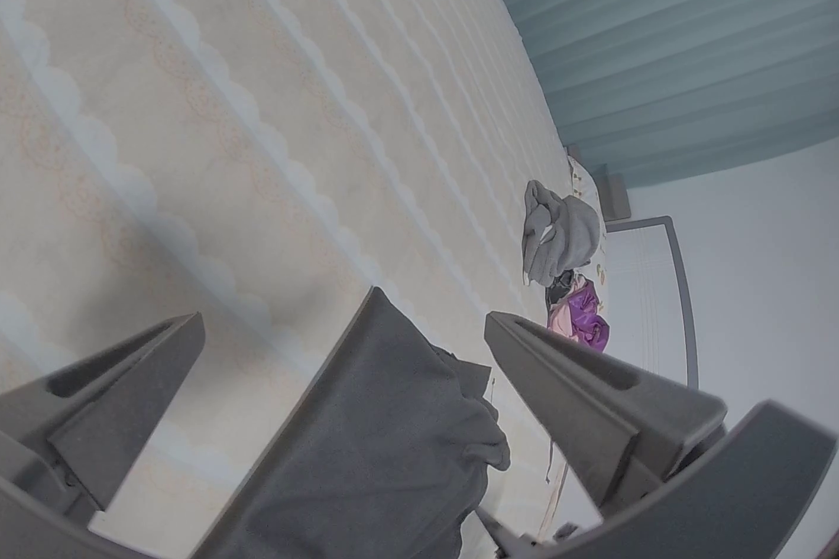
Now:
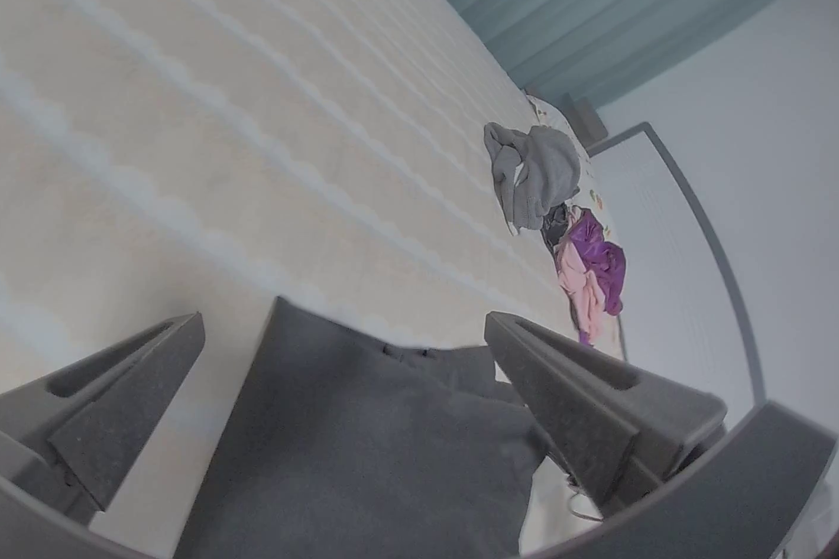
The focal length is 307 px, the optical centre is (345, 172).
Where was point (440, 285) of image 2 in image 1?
[467, 308]
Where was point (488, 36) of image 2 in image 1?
[548, 89]
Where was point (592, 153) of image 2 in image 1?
[610, 229]
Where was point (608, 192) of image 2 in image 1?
[612, 271]
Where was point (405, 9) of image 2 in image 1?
[491, 54]
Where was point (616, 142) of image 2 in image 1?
[636, 226]
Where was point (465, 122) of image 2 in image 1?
[515, 174]
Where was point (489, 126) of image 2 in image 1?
[532, 183]
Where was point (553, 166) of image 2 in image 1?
[577, 236]
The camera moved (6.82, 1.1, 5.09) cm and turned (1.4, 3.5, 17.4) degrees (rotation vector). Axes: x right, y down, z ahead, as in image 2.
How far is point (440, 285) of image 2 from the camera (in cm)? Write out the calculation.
Match in image 1: (467, 308)
Lens distortion: too large to triangulate
Depth by eye ≈ 25.7 cm
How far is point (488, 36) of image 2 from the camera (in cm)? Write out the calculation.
Match in image 1: (548, 89)
Lens distortion: too large to triangulate
Depth by eye ≈ 136.0 cm
